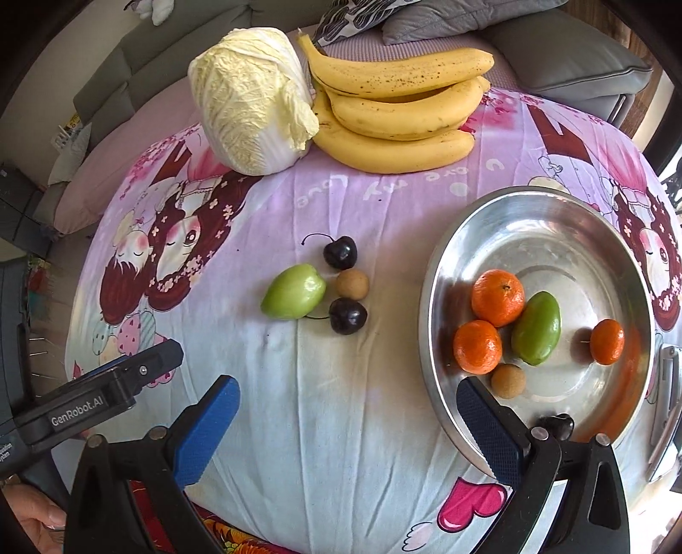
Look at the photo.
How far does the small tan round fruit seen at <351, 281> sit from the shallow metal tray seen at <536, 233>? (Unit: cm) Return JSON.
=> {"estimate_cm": 17.4}
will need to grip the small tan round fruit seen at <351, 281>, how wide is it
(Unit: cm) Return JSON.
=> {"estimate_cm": 2.6}
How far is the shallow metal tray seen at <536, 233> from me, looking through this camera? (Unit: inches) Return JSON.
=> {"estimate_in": 7.3}
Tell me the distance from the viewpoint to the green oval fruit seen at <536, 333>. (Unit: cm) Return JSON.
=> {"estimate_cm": 14.3}
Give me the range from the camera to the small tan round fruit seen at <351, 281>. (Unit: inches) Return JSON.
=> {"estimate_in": 7.8}
